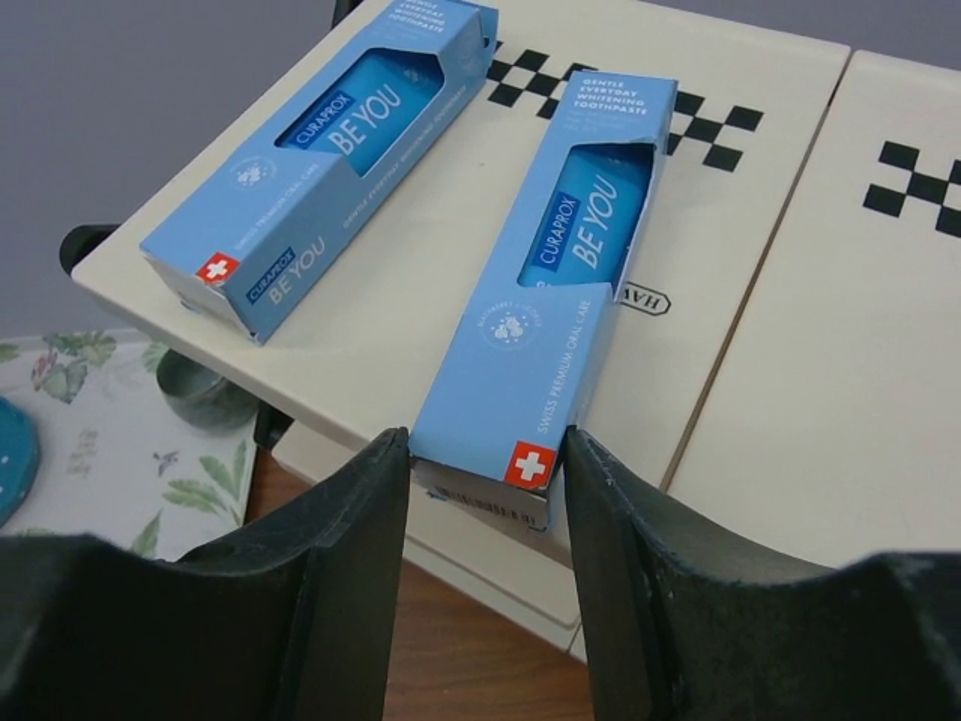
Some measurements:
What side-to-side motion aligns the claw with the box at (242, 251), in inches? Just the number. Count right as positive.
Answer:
-2.9
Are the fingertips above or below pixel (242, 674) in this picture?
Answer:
above
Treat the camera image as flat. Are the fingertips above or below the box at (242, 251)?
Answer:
below
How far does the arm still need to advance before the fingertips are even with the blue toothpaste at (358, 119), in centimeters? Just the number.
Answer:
12.9
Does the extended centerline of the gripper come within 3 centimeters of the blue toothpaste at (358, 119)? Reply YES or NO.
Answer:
NO
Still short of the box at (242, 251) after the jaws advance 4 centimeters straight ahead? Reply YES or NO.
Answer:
YES
